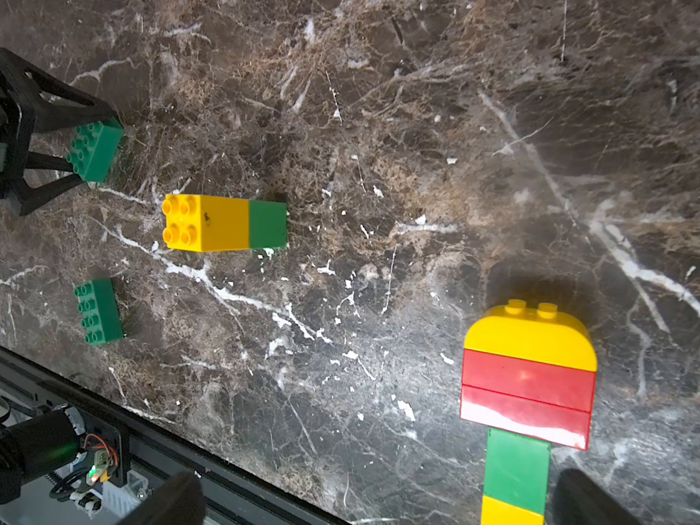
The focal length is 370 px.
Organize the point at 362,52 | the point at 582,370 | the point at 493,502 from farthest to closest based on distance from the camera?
the point at 362,52, the point at 493,502, the point at 582,370

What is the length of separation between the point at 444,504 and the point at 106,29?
0.50m

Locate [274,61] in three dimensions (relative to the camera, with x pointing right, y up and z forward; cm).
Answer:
(-5.5, 13.9, 28.8)

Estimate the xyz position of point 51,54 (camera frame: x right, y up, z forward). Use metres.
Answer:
(-0.326, 0.211, 0.443)

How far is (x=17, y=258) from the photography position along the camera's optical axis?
534 mm

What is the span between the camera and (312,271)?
0.28 metres

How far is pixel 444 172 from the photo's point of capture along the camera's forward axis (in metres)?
0.23

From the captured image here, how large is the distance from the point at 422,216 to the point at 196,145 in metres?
0.22

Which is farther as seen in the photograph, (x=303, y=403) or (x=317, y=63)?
(x=303, y=403)

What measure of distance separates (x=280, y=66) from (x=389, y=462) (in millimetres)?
285

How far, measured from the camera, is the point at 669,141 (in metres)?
0.17

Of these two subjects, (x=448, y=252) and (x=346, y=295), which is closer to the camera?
(x=448, y=252)

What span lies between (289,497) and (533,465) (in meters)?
0.22

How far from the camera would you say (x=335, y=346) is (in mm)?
278

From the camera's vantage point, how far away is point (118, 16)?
0.38m

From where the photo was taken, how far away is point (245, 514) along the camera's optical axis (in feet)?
1.12

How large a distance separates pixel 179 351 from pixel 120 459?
0.16m

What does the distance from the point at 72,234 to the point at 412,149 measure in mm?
424

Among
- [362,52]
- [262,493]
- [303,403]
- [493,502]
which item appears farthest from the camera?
[262,493]

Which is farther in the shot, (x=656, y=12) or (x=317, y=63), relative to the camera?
(x=317, y=63)

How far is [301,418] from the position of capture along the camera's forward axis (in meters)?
0.30

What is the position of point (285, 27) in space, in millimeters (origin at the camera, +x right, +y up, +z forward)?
(-45, 159, 281)

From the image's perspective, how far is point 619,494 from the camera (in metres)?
0.19
